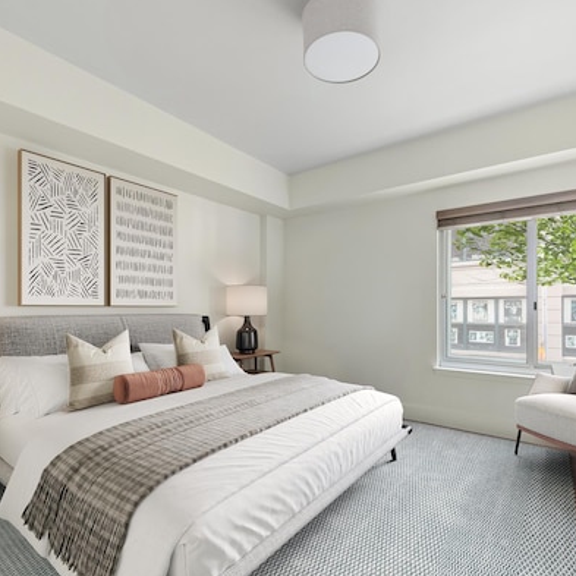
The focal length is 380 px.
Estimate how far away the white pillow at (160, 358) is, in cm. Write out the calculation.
Edge pixels: (139, 350), (175, 350)
Physical span: about 28.5 cm
Span in the image = 175 - 139 = 36 px
Distance = focal length * physical span / span in the image = 380 * 28.5 / 36 = 300.8 cm
